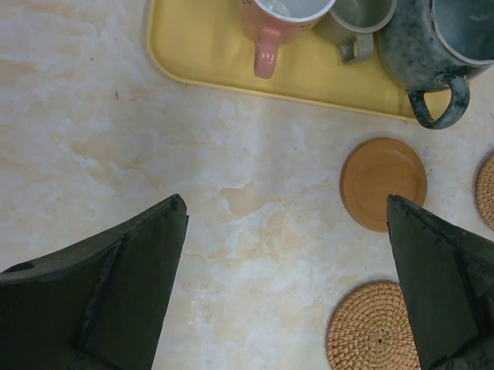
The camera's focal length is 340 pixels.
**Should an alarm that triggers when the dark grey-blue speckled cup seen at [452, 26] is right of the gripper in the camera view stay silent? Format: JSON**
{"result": "no"}

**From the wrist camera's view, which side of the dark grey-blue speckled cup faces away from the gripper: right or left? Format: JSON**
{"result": "right"}

